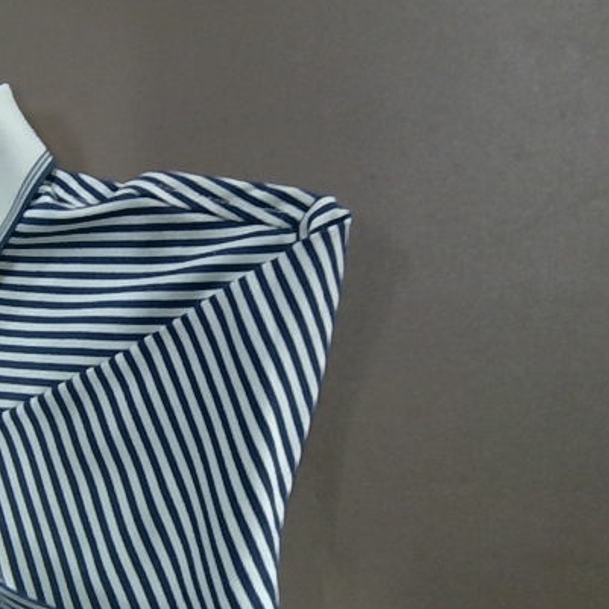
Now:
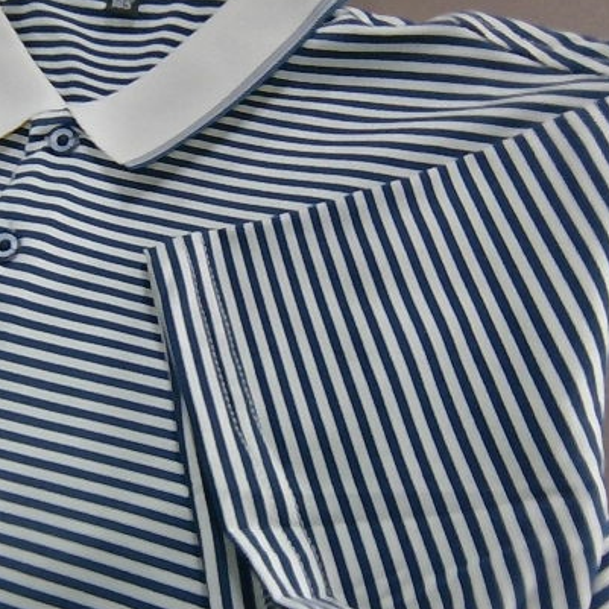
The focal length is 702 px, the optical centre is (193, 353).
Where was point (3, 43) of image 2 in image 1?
out of view
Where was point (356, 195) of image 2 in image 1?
[76, 377]
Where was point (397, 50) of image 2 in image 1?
[94, 225]
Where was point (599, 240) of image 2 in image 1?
[260, 414]
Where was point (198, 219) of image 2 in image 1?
out of view
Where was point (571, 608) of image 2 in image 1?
out of view
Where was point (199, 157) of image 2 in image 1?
out of view
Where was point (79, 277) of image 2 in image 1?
out of view
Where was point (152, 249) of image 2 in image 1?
out of view
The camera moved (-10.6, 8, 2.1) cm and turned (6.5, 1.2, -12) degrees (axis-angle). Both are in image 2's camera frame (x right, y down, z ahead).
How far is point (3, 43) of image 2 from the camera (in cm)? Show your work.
In image 1: out of view, so can't triangulate
Depth by eye ~ 29.4 cm
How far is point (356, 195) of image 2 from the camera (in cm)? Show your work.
In image 1: (76, 377)
Lens distortion: small
Without the rotation = (76, 377) rotated by (-6.5, -1.2, 12) degrees = (49, 430)
Shift in x = 49 - 356 = -307 px
Pixels from centre = 49 - 193 = -144 px
Depth = (focal length * move right - pixels from centre * move ahead) / shift = (702 * (-10.6) - (-144) * 2.1) / (-307) = (-7441.2 - (-302.4)) / (-307) = -7138.8 / (-307) = 23.3 cm
